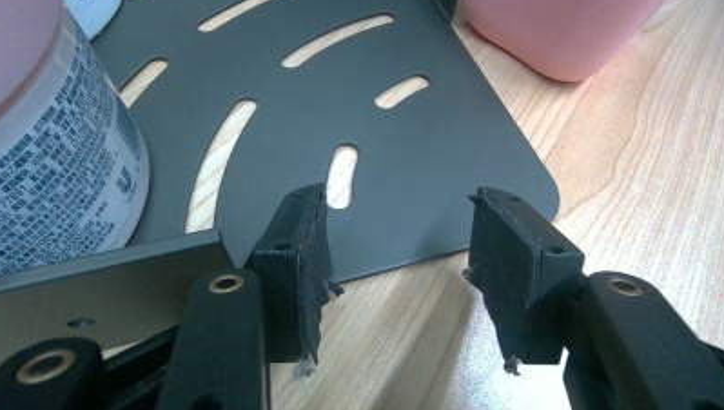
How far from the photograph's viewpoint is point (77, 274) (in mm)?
64

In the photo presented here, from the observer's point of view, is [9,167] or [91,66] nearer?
[9,167]

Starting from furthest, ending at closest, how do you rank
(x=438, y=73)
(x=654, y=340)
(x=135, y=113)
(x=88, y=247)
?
(x=438, y=73), (x=135, y=113), (x=88, y=247), (x=654, y=340)

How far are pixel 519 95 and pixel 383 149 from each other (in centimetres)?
6.3

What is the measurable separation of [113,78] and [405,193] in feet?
0.368

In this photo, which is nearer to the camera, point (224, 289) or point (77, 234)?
point (224, 289)

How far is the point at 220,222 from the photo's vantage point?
0.114m

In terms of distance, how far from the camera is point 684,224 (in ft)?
0.416

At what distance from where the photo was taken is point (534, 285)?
65 millimetres

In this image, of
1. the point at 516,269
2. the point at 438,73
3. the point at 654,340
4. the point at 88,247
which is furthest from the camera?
the point at 438,73

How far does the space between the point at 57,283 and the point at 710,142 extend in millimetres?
204

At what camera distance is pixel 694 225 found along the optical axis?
127 millimetres

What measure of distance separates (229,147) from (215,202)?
0.83 inches

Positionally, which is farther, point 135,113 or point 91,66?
point 135,113

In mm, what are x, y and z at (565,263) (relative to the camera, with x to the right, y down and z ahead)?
(33, 10, 63)

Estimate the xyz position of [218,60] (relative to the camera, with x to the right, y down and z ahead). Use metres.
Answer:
(-0.054, -0.055, 0.150)

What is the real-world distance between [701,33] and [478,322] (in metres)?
0.190

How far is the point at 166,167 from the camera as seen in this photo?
0.122 meters

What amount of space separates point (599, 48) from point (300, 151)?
114mm

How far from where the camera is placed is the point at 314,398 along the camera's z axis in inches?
3.66

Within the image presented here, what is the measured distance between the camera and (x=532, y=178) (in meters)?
0.130

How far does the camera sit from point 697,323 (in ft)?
0.358

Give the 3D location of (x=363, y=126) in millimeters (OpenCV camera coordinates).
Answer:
(1, -27, 138)
